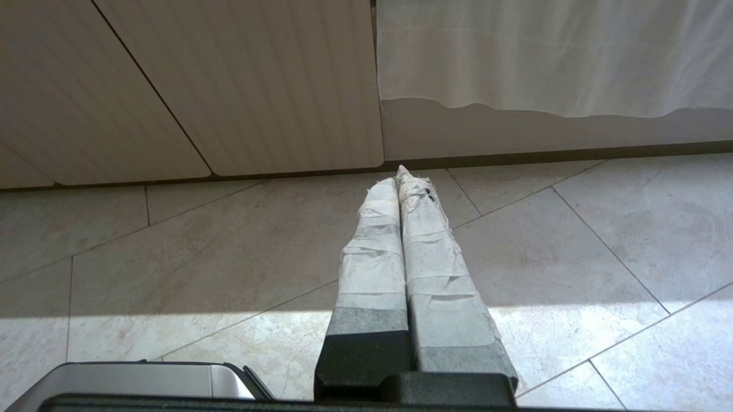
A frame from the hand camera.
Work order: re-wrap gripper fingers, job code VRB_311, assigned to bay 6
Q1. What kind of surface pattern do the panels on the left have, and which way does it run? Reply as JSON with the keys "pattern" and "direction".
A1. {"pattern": "ridged stripes", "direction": "roughly vertical"}

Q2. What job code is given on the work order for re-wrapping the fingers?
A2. VRB_311

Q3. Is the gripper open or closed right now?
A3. Closed, or very nearly so

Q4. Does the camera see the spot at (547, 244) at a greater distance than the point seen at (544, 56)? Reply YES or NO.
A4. YES

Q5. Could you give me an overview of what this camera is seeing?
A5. The camera looks down past two gripper fingers wrapped in whitish tape toward a pale tiled floor. Behind them are light-coloured panels with vertical ridges on the left and a hanging white fabric on the right. Bright light falls across the nearer part of the floor, while the area by the panels is in shade.

